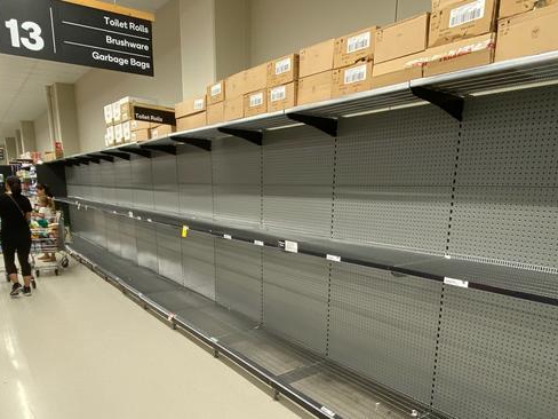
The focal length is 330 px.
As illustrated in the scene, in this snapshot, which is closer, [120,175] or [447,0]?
[447,0]

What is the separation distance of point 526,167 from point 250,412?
222 centimetres

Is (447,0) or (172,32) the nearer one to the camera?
(447,0)

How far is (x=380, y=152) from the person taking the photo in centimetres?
217

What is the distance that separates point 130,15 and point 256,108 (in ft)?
5.50

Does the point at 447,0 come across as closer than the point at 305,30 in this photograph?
Yes

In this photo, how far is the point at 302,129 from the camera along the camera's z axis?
2641 millimetres

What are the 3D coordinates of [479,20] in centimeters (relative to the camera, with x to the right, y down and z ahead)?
(83, -78, 138)

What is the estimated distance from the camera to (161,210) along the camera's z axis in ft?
15.9

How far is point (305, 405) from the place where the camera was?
6.90ft

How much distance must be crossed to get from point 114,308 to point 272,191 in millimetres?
2659

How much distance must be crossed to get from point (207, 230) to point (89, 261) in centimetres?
393

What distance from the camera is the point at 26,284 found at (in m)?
4.51

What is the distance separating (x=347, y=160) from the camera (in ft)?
7.76

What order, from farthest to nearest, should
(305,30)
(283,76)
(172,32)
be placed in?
(172,32)
(305,30)
(283,76)

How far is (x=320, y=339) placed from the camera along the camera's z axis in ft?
8.81

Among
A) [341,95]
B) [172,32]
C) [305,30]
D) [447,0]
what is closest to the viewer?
[447,0]

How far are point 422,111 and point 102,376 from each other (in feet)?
10.1

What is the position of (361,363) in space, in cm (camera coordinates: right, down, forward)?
(60, 112, 242)

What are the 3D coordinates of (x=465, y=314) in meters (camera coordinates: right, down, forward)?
(1.05, 0.59, 1.88)

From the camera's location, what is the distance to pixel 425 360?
2057 mm

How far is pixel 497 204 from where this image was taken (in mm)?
1694

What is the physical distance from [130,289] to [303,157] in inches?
120
